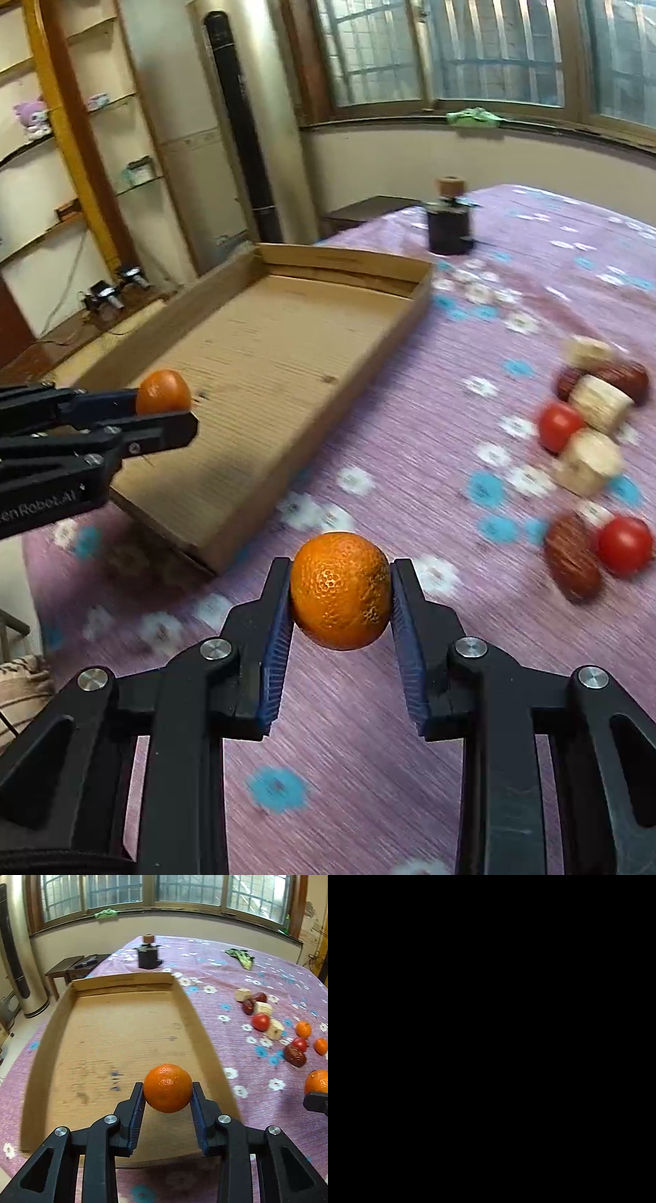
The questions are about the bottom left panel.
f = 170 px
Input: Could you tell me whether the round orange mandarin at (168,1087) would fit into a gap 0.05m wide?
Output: Yep
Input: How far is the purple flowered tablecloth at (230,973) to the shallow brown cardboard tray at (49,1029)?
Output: About 0.441m
